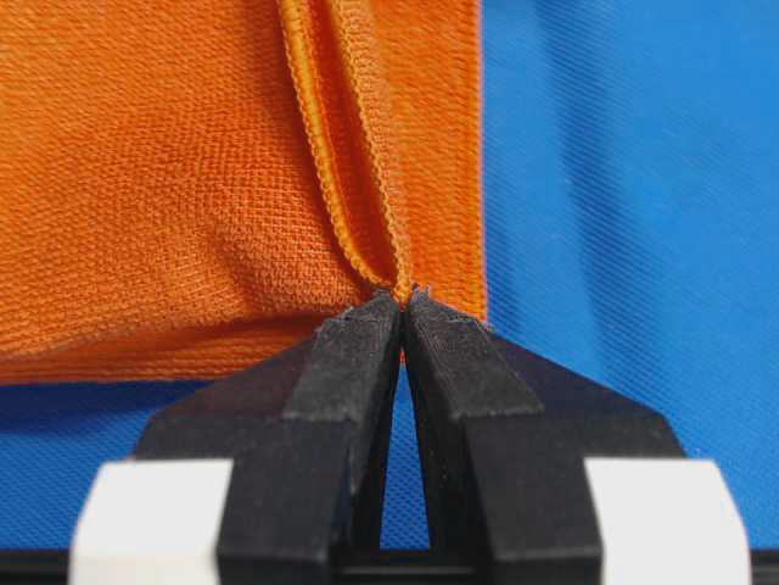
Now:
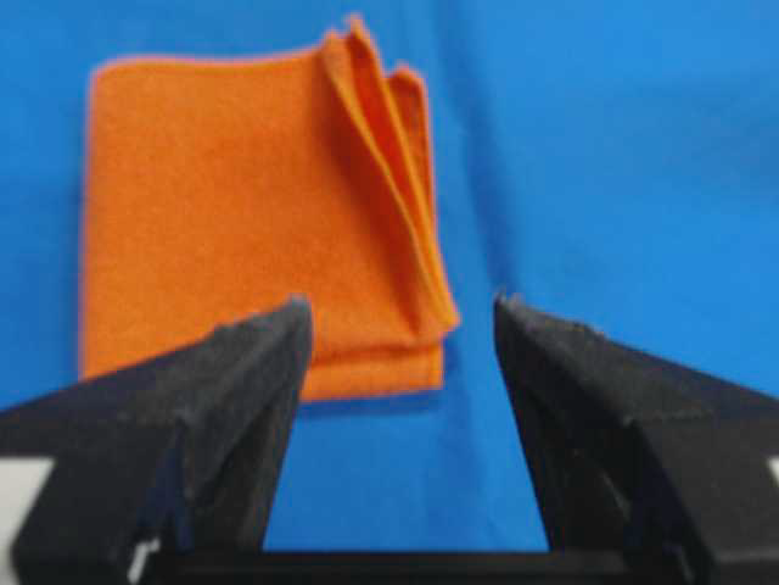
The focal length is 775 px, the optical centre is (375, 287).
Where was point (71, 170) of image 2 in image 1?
out of view
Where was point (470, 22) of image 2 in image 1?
out of view
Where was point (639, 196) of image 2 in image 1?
out of view
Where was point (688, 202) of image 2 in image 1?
out of view
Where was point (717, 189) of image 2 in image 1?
out of view
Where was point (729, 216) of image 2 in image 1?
out of view
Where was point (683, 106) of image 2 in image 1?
out of view
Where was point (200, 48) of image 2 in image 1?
out of view
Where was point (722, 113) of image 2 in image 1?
out of view
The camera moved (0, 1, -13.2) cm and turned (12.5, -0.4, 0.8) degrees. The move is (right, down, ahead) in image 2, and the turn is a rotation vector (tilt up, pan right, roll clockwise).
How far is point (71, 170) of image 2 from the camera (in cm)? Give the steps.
In image 1: out of view, so can't triangulate
Estimated depth ≈ 34.4 cm
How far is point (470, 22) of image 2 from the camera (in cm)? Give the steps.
In image 1: out of view, so can't triangulate
Estimated depth ≈ 36.6 cm
